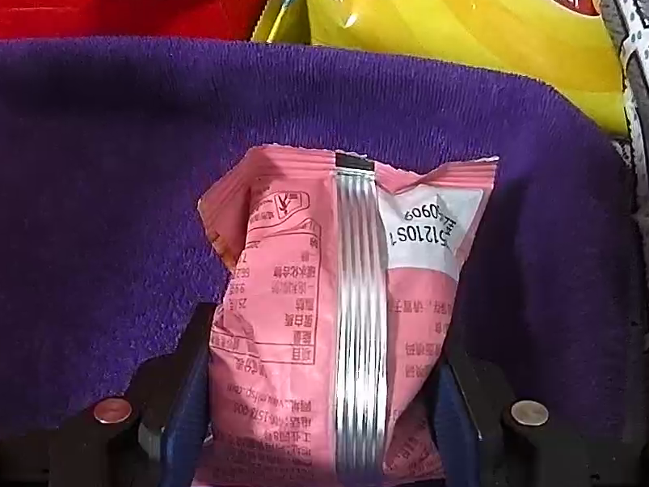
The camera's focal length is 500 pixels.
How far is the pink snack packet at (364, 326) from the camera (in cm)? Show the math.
Physical span ≈ 4.5 cm
Endpoints: (214, 314), (447, 334)
Apparent span = √((447 − 214)² + (334 − 314)²) = 234 px
Depth = focal length × physical span ÷ apparent span = 500 × 4.5 ÷ 234 = 9.6 cm
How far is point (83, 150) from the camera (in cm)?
16.9
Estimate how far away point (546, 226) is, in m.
0.123
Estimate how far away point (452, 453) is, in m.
0.075
